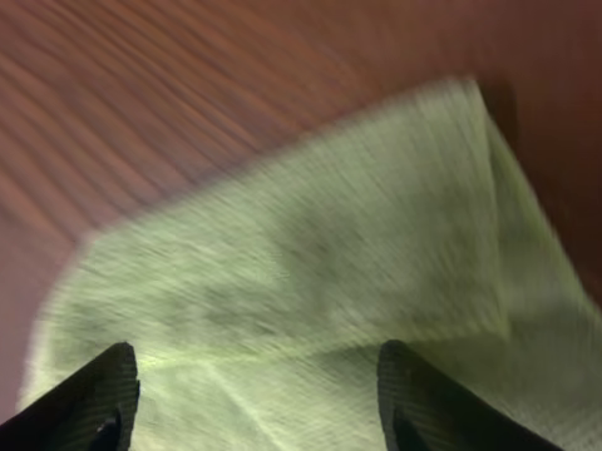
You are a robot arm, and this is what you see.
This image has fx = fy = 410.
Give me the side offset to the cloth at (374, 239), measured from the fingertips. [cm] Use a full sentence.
Taken left-right from the claw, the cloth at (374, 239) is located 3.9 cm to the right.

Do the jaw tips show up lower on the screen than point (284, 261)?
Yes.

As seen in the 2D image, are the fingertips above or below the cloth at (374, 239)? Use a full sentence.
The fingertips appear below the cloth at (374, 239) in the 2D image.

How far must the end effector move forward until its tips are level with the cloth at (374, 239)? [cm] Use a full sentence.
The cloth at (374, 239) lies ahead of the gripper tips, along the gripper axis, by 4.4 cm.

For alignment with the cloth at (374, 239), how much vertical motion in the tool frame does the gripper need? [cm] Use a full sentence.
In the gripper's frame, the cloth at (374, 239) sits relative to its pointing line, up or down, at 1.2 cm up.

